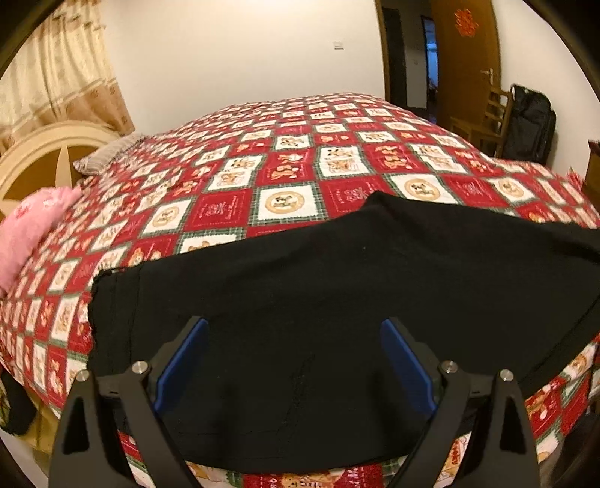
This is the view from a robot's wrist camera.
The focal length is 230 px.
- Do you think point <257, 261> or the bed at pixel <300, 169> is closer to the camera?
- point <257, 261>
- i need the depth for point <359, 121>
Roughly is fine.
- 52 cm
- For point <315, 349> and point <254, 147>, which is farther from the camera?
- point <254, 147>
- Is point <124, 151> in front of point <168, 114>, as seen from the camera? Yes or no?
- yes
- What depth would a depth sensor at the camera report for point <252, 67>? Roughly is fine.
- 144 cm
